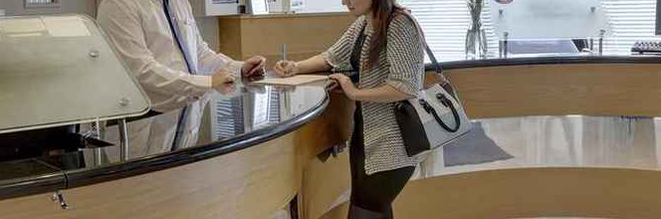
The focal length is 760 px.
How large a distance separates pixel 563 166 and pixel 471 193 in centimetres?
48

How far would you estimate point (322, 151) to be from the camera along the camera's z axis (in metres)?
2.57

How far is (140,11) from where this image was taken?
2.47 m

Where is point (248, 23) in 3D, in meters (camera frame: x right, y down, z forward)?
(-0.60, -0.63, 5.58)

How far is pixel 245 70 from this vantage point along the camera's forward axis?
2817mm

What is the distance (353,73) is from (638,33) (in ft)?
14.7

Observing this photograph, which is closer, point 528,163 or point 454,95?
point 454,95

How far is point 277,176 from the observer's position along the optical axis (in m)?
1.90

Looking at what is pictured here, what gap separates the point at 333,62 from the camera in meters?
2.83

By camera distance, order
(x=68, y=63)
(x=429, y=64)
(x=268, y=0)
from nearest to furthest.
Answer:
(x=68, y=63) < (x=429, y=64) < (x=268, y=0)

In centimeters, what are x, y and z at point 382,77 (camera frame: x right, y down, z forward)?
(17, -10, 243)

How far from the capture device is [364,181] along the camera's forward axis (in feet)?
8.25

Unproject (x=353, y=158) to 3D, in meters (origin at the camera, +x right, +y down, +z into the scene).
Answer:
(0.08, 0.17, 2.59)

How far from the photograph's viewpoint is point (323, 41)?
5774 mm

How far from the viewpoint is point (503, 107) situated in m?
3.64

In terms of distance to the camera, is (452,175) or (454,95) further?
(452,175)

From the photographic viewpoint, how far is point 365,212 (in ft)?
8.31

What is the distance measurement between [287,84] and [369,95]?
34cm

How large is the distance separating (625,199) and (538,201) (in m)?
0.42

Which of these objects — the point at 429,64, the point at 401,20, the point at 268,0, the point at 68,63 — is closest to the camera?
the point at 68,63

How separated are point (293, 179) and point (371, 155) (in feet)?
1.52

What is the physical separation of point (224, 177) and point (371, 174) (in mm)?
932

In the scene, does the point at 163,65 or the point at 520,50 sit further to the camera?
the point at 520,50
